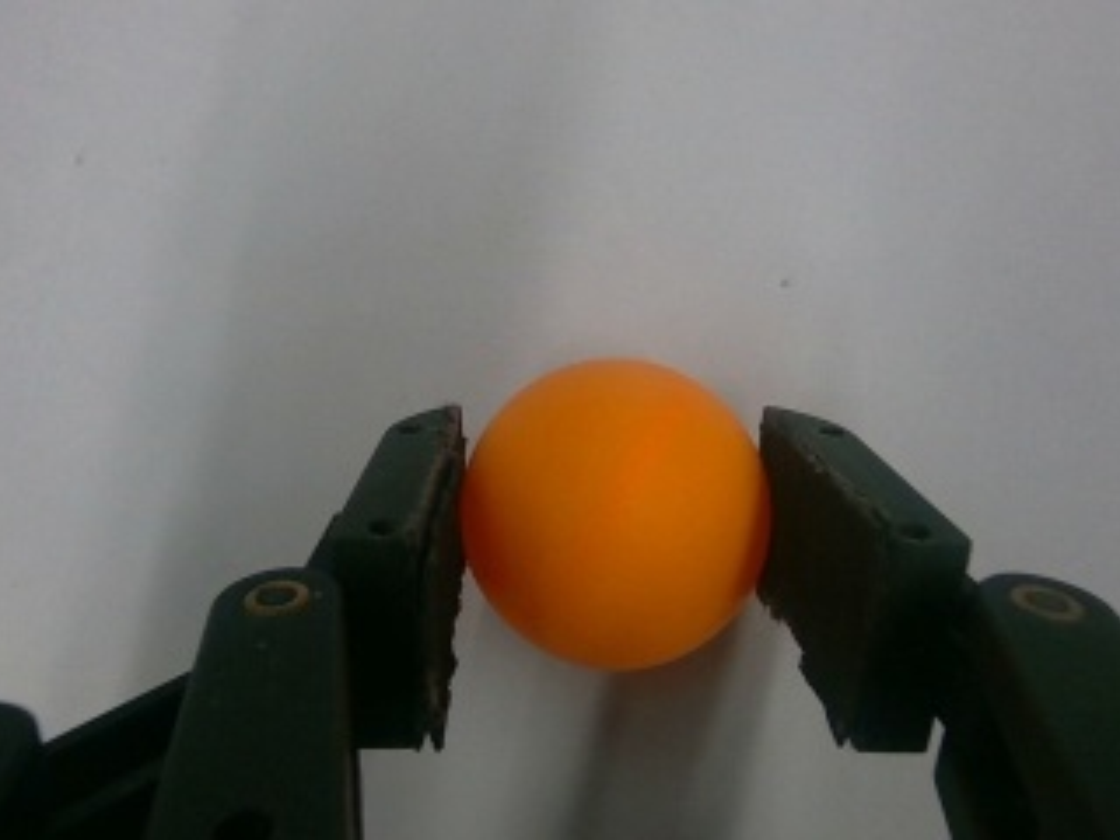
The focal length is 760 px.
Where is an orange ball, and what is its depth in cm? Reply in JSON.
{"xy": [614, 484], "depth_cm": 7.7}
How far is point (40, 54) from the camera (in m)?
0.14
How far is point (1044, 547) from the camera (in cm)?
11.7
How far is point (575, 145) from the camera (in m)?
0.13
